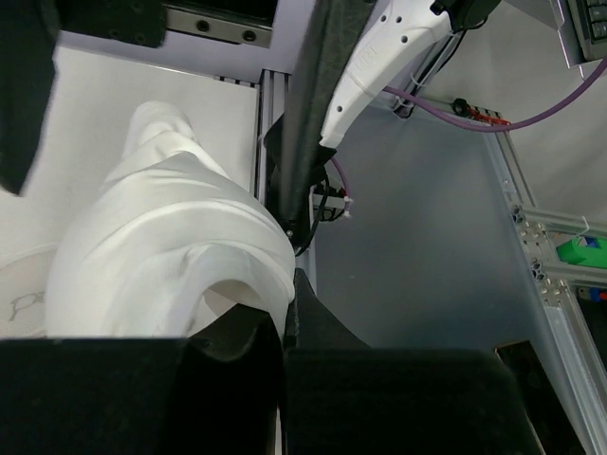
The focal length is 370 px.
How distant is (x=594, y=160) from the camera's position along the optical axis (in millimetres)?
921

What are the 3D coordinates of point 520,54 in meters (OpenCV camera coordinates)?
(0.465, -0.374, 0.782)

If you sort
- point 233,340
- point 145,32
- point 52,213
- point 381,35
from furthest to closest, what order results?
point 52,213 > point 381,35 > point 145,32 > point 233,340

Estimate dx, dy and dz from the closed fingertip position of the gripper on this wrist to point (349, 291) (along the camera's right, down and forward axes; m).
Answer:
(0.076, 0.073, 0.401)

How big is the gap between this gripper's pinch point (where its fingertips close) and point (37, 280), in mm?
423

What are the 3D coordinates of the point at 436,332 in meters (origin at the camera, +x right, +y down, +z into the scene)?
(0.203, 0.155, 0.558)

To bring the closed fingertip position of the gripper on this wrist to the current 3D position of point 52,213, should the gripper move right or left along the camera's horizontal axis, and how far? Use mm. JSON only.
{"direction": "left", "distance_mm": 320}

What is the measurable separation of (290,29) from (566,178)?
814 mm

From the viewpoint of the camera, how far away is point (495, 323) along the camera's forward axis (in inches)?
23.57

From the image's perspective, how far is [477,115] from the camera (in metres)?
0.872

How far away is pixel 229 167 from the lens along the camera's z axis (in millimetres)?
597

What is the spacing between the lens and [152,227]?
12.0 cm

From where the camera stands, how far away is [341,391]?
31 mm

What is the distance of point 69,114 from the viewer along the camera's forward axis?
0.562m

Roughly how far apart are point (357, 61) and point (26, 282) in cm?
46.4

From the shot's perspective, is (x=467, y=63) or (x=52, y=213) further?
(x=467, y=63)

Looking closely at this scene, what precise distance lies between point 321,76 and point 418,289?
1.702ft

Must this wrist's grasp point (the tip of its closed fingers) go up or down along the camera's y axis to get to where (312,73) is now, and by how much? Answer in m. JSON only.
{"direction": "up", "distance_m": 0.070}

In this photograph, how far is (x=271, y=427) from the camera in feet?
0.255

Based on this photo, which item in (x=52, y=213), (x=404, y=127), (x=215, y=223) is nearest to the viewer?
(x=215, y=223)

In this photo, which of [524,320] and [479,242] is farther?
[479,242]

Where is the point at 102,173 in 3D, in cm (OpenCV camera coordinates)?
(-28.6, -8.0, 52.8)

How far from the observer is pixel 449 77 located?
818mm

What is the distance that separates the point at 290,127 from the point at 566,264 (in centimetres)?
75.4

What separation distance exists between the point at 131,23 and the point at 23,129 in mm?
69

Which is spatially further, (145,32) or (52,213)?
(52,213)

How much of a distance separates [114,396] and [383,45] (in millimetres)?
449
